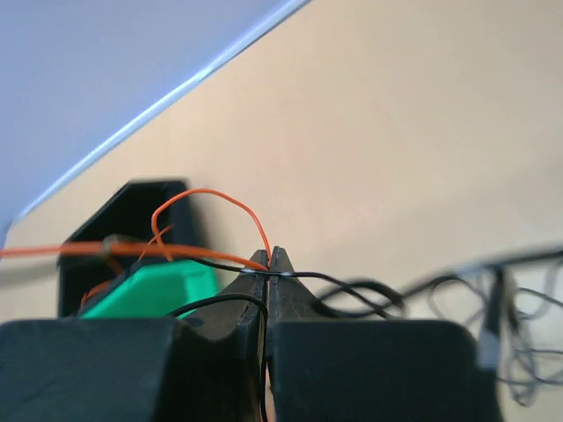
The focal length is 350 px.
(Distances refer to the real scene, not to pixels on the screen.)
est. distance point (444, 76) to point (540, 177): 12.6 cm
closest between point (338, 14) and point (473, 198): point (473, 198)
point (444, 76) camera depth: 31.6 cm
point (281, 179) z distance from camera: 37.9 cm
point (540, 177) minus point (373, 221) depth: -5.8 cm
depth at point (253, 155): 41.5 cm
